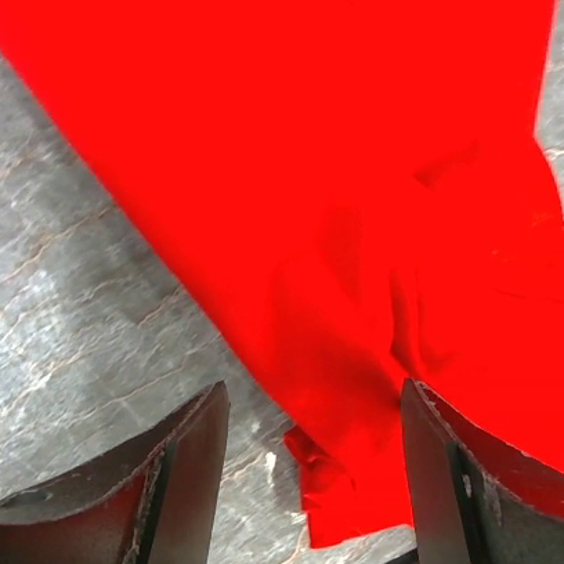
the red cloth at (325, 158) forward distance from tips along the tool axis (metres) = 0.07
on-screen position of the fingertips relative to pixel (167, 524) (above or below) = above
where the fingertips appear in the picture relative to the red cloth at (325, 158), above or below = below
